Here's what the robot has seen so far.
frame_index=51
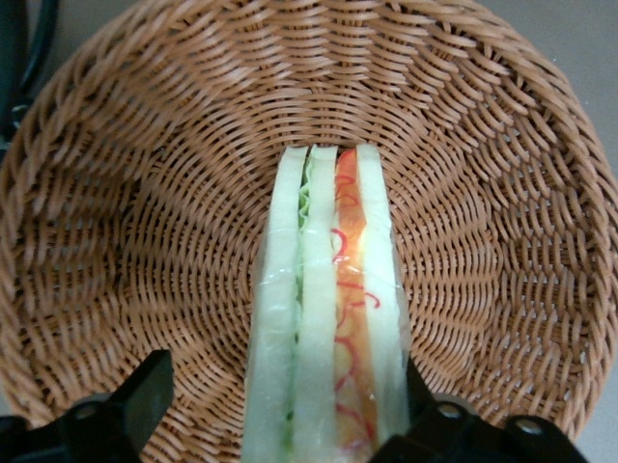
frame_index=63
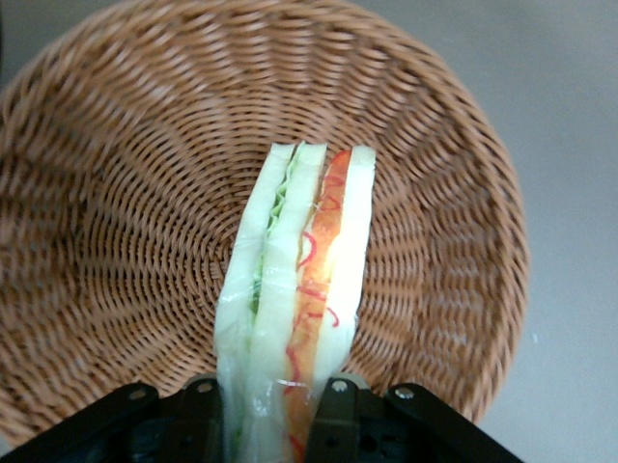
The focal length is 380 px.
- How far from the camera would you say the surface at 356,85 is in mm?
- around 209 millimeters
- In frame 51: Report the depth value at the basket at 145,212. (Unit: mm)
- around 200 millimeters
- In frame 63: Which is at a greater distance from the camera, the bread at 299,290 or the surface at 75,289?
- the surface at 75,289
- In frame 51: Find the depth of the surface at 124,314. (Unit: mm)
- around 207 millimeters
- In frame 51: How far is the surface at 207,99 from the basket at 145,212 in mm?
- around 68 millimeters
